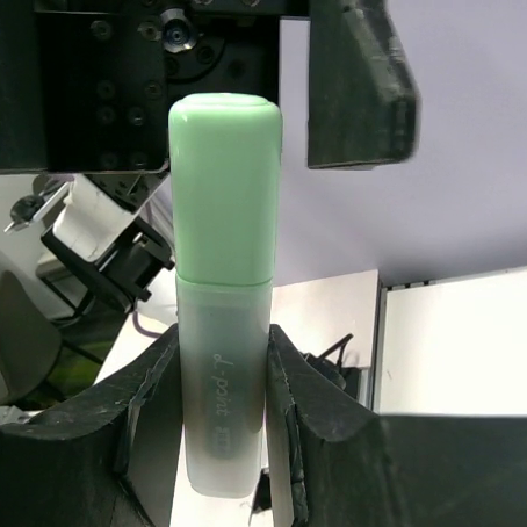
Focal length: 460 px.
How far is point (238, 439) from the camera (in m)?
0.13
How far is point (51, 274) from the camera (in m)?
2.61
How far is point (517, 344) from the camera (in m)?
0.58
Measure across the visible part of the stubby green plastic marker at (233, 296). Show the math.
True size ~ 2.3 cm
Edges: (178, 296), (271, 296)
Size in the image = 271 - 178 = 93 px
